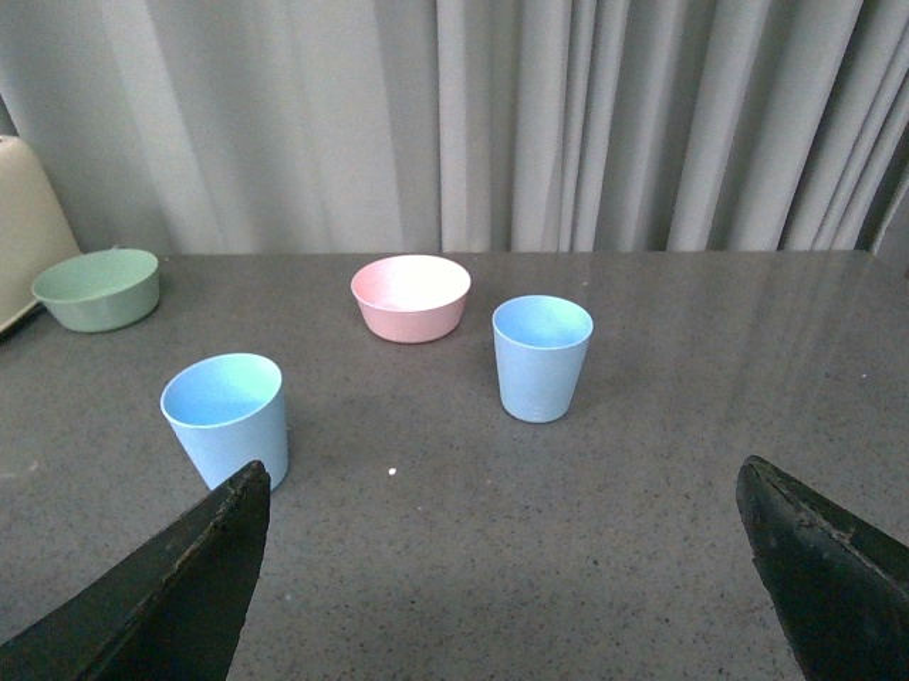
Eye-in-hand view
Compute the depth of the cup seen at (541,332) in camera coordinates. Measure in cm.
Depth: 47.5 centimetres.
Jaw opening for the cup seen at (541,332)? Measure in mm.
Around 67 millimetres, I'd say.
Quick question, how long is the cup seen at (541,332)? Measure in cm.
10.4 centimetres.
